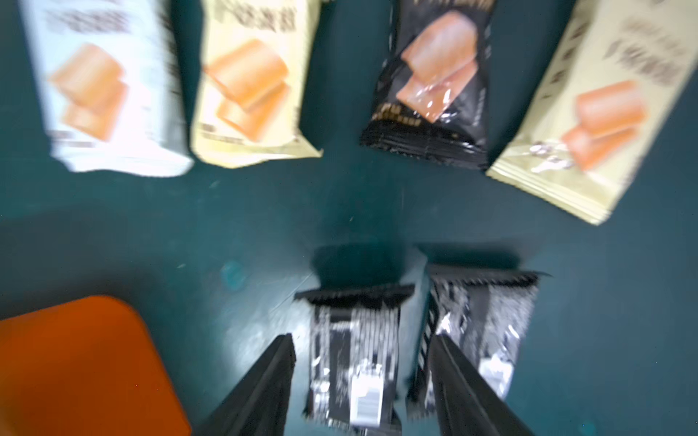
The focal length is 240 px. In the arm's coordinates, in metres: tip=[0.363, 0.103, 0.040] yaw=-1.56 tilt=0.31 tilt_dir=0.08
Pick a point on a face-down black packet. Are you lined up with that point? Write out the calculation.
Face-down black packet: pixel (355, 347)
Spot straight below the gripper: (353, 332)
Offset right in the image: about 0.001 m
Offset up in the image: about -0.008 m
Image right, in the arm's axes = (cos(yaw), sin(yaw)) = (cos(-1.56), sin(-1.56)) = (0.011, -1.000)
Image up, in the arm's axes = (-sin(yaw), cos(yaw)) = (1.000, 0.011)
Move = offset right * image right + offset up * image up = 0.001 * (0.011, -1.000) + (-0.008) * (1.000, 0.011) = (-0.008, -0.001) m
Target = tip + move = (0.363, 0.103) + (-0.008, -0.001) = (0.355, 0.102) m
Distance to move = sqrt((-0.008)^2 + (-0.001)^2) = 0.008 m
Lined up (within 0.02 m)? 0.008 < 0.02, so yes
